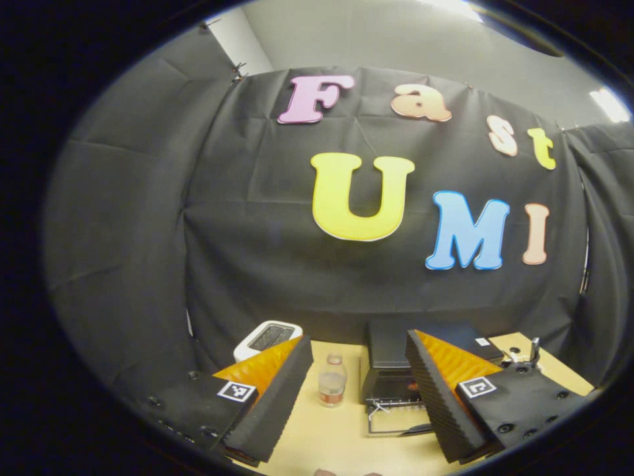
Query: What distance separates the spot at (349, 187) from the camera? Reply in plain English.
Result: It's roughly 70.6 centimeters from the lens.
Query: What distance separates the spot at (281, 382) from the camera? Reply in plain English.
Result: It's roughly 8.0 centimeters from the lens.
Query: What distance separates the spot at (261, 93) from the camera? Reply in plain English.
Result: It's roughly 74.0 centimeters from the lens.
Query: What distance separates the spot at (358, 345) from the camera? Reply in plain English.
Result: It's roughly 72.1 centimeters from the lens.
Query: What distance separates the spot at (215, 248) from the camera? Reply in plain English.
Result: It's roughly 77.2 centimeters from the lens.
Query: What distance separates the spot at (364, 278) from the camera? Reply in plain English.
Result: It's roughly 70.4 centimeters from the lens.
